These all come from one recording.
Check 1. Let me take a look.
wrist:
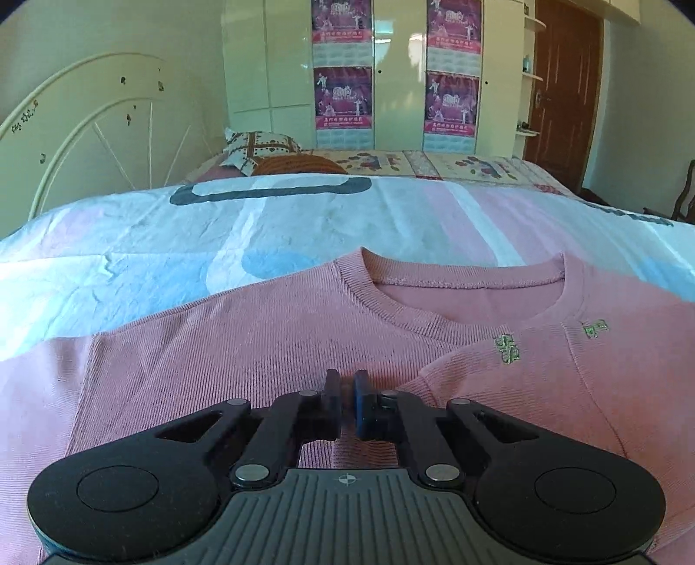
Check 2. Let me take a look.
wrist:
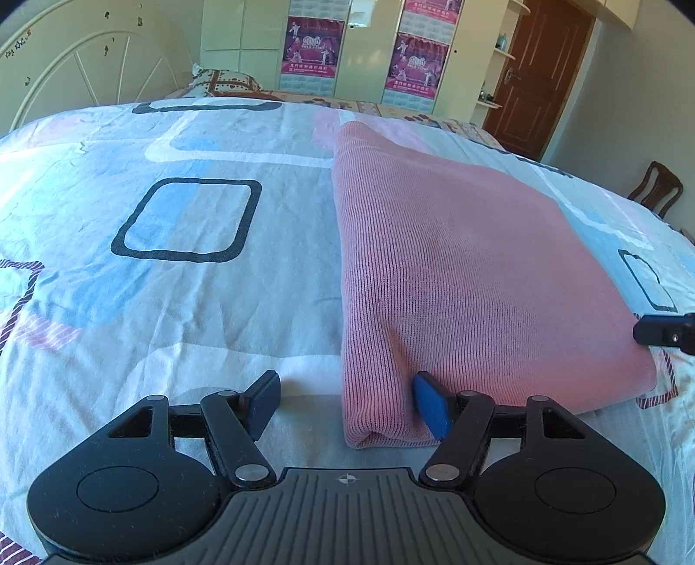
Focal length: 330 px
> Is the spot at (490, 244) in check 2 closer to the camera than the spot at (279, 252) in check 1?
Yes.
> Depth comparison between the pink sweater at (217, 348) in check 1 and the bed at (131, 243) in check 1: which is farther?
The bed.
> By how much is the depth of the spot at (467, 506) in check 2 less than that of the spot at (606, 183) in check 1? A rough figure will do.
235 centimeters.
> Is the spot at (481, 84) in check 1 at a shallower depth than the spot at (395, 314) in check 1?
No.
